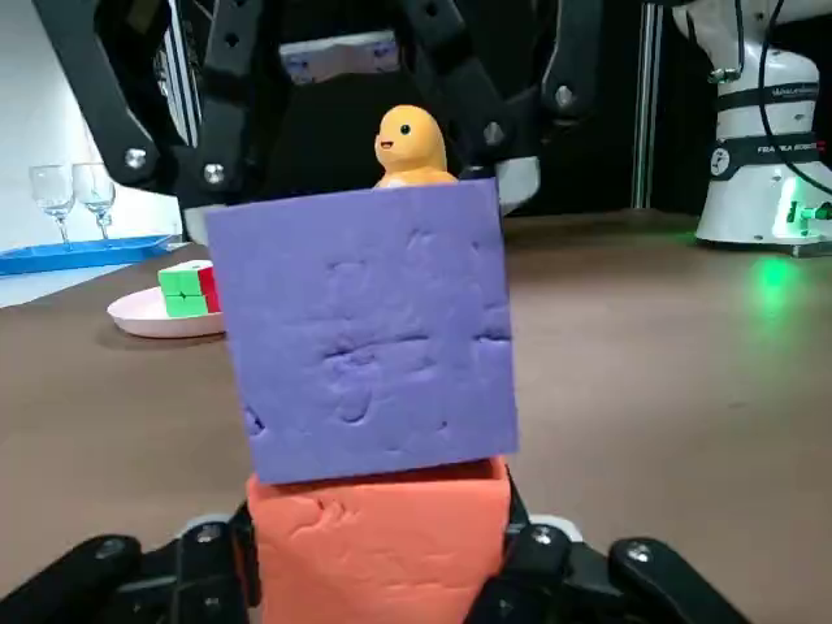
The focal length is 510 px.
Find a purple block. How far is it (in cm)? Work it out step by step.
Position in the image: (365, 298)
Edges: (349, 193), (383, 472)
Size in pixels = √((383 − 349)² + (472 − 193)²) = 281 px
Actual size ≈ 5.6 cm
Depth = focal length × actual size / size in pixels = 510 × 5.6 / 281 = 10.2 cm
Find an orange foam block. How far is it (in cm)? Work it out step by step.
Position in the image: (403, 546)
Edges: (259, 556), (502, 539)
Size in pixels = √((502 − 259)² + (556 − 539)²) = 244 px
Actual size ≈ 5.3 cm
Depth = focal length × actual size / size in pixels = 510 × 5.3 / 244 = 11.1 cm
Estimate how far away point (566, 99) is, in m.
0.14
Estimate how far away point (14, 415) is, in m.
0.31
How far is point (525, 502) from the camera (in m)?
0.20
